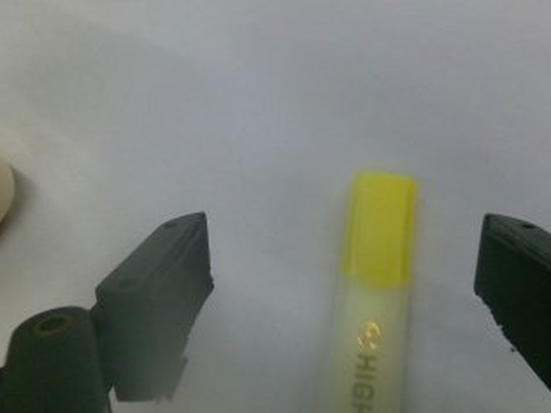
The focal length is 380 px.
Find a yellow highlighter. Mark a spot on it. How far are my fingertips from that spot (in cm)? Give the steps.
Where the fingertips would meet: at (338, 239), depth ≈ 11.2 cm
Yellow highlighter: at (362, 399), depth ≈ 11.5 cm
Forward = object depth − fingertip depth = 11.5 − 11.2 = 0.3 cm
Right of the fingertips ≈ 0.8 cm
Down from the fingertips ≈ 4.9 cm
Straight-line distance = √(forward² + right² + down²) = √(0.3² + 0.8² + 4.9²) = 5.0 cm
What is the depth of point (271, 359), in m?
0.133
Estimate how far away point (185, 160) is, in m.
0.157
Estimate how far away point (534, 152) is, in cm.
15.0
